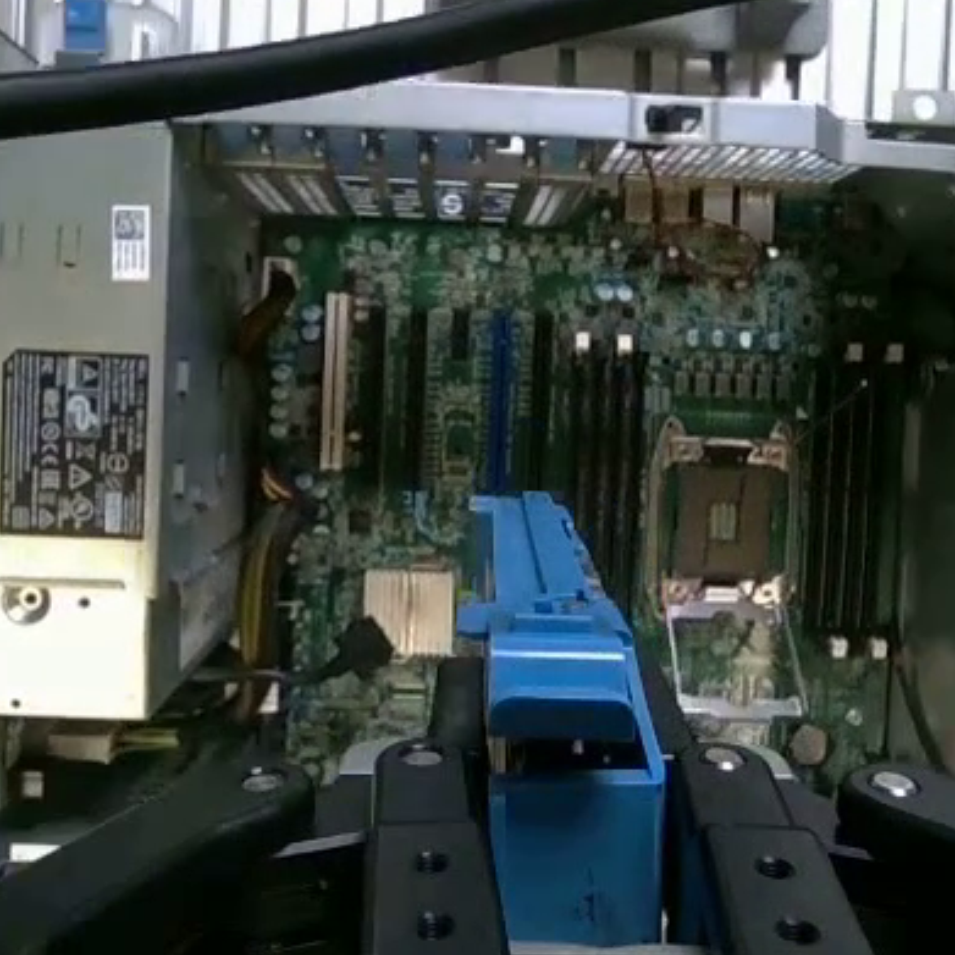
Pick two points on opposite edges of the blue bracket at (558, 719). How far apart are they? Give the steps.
Physical span ≈ 2.0 cm
Edge pixels: (489, 731), (645, 706)
Apparent span = √((645 - 489)² + (731 - 706)²) = 158 px
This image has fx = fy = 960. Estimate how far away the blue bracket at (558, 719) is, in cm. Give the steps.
Depth = focal length · physical span / apparent span = 960 · 2.0 / 158 = 12.2 cm
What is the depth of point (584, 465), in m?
0.487
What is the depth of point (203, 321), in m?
0.382
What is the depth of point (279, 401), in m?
0.478
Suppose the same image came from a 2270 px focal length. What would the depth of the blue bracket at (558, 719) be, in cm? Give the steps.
Depth = focal length · physical span / apparent span = 2270 · 2.0 / 158 = 28.7 cm
